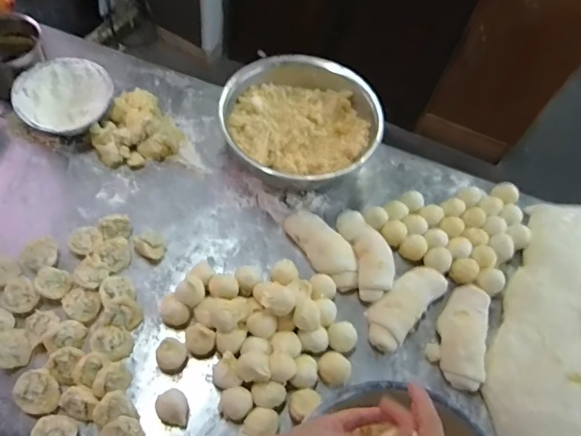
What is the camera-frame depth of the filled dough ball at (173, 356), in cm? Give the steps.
Edges: (171, 337), (171, 374)
True span parallel to the image plane: about 5.6 cm
Span in pixels = 374 - 337 = 37 px
Focal length: about 440 px
Distance = focal length * true span / span in pixels = 440 * 5.6 / 37 = 66.6 cm
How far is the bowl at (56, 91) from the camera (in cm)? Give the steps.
Edges: (10, 97), (113, 97)
True span parallel to the image plane: about 20.4 cm
Span in pixels = 113 - 10 = 103 px
Distance = focal length * true span / span in pixels = 440 * 20.4 / 103 = 87.1 cm
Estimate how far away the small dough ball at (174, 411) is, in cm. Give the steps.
Edges: (173, 388), (173, 427)
True span parallel to the image plane: about 5.5 cm
Span in pixels = 427 - 388 = 39 px
Distance = focal length * true span / span in pixels = 440 * 5.5 / 39 = 62.1 cm
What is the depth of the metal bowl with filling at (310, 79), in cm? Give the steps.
Edges: (218, 120), (384, 120)
True span parallel to the image plane: about 31.0 cm
Span in pixels = 384 - 218 = 166 px
Distance = focal length * true span / span in pixels = 440 * 31.0 / 166 = 82.2 cm
